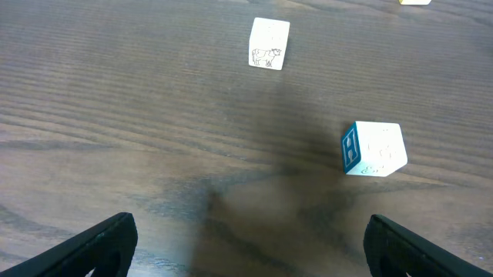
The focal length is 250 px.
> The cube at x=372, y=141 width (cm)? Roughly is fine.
Roughly 4 centimetres
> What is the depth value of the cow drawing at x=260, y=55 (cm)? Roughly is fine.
Roughly 21 centimetres
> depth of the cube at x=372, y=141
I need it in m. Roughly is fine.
Roughly 0.17 metres
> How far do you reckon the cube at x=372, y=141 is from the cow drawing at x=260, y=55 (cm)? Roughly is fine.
Roughly 11 centimetres
